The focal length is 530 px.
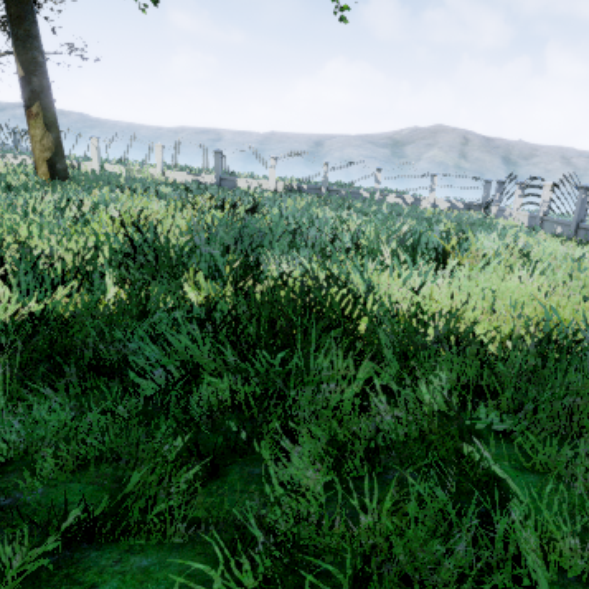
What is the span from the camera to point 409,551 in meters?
2.57

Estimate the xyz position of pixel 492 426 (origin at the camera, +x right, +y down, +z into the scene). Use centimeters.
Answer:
(162, 109, 404)

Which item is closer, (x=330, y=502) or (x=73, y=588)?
(x=73, y=588)

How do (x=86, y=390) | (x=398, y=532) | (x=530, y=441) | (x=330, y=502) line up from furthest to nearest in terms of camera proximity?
(x=86, y=390), (x=530, y=441), (x=330, y=502), (x=398, y=532)

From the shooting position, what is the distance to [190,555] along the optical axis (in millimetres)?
2538

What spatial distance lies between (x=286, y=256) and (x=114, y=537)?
20.8 feet

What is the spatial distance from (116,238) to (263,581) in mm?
8185

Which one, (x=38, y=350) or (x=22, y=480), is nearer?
(x=22, y=480)

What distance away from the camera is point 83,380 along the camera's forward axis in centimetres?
459

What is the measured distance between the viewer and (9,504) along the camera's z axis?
292cm

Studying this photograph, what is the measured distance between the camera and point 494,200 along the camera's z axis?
93.7 feet

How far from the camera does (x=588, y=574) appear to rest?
240 centimetres

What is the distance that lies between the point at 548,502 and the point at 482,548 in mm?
816

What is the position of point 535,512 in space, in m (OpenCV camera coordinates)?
(1.47, 1.33, 2.92)

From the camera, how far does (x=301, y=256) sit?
870 centimetres

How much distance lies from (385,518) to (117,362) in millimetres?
3069

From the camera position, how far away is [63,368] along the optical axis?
15.2 ft

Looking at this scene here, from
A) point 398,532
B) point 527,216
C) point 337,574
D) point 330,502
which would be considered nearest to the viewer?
point 337,574

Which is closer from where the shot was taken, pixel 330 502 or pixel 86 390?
pixel 330 502

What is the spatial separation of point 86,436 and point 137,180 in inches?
1059

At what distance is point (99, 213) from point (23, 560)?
9122mm

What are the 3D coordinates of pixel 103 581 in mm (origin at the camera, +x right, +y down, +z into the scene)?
(-847, 1301, 2369)

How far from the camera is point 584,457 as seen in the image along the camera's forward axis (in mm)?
3265
